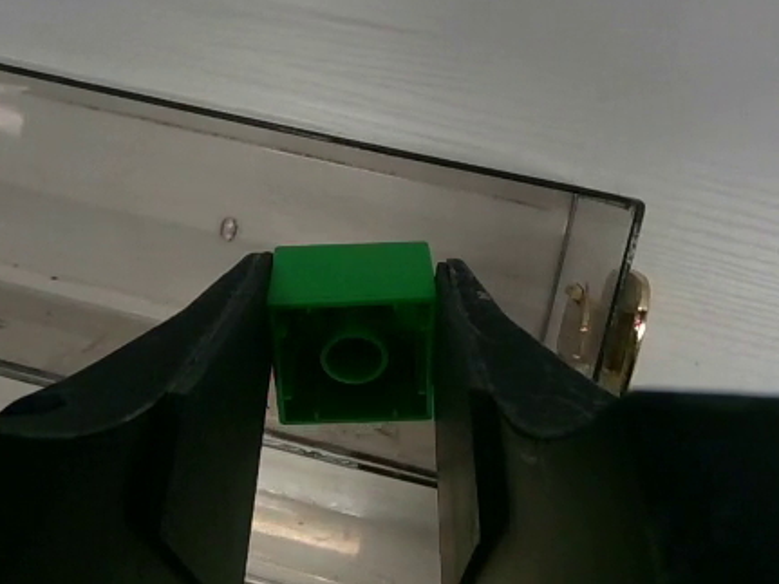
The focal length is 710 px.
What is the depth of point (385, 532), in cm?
23.7
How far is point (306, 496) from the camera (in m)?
0.240
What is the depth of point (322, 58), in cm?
23.3
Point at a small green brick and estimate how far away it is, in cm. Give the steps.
Position in the image: (351, 308)
Endpoints: (349, 244), (355, 421)
Apparent size = sqrt((355 - 349)^2 + (421 - 244)^2) = 177 px
True size ≈ 3.4 cm
Distance from the camera = focal length * true size / apparent size = 710 * 3.4 / 177 = 13.6 cm
